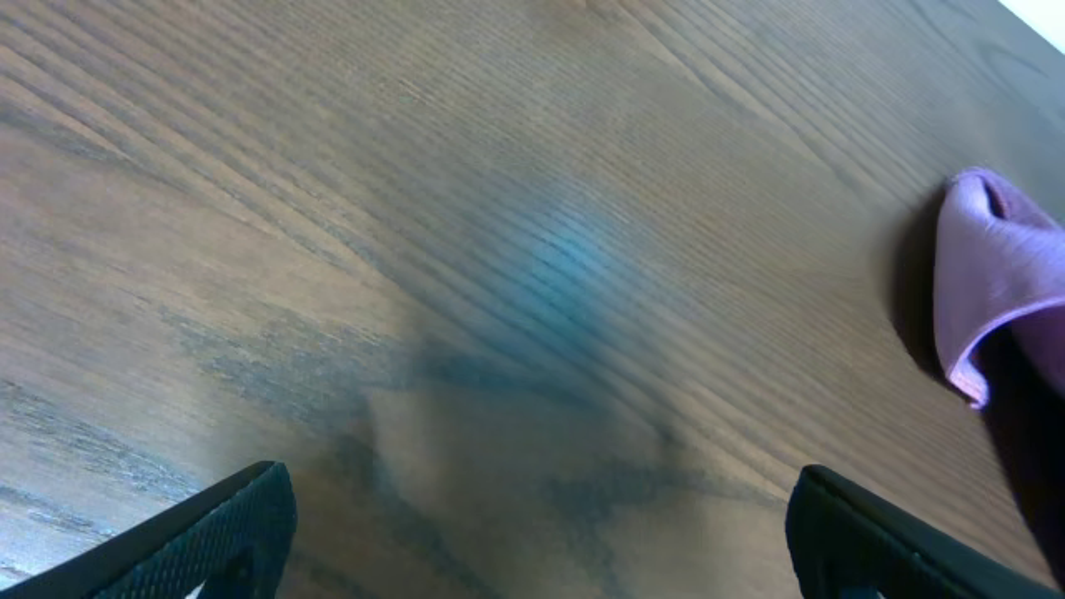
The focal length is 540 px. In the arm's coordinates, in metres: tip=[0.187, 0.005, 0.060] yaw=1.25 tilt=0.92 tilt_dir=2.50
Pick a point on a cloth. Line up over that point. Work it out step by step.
Cloth: at (1019, 297)
Going straight down, the gripper lands at: (434, 505)
Gap right in the picture ≈ 0.241 m
Gap up in the picture ≈ 0.089 m
Picture right, in the arm's axes = (cos(yaw), sin(yaw)) = (cos(1.25), sin(1.25)) = (0.315, 0.949)
Picture up, in the arm's axes = (-sin(yaw), cos(yaw)) = (-0.949, 0.315)
Move = gap right · picture right + gap up · picture up = 0.241 · (0.315, 0.949) + 0.089 · (-0.949, 0.315) = (-0.009, 0.257) m
New position = tip + move = (0.187, 0.005) + (-0.009, 0.257) = (0.178, 0.262) m
Length of the move = √((-0.009)² + 0.257²) = 0.257 m
Lined up to begin with (within 0.02 m)? 0.257 ≥ 0.02, so no
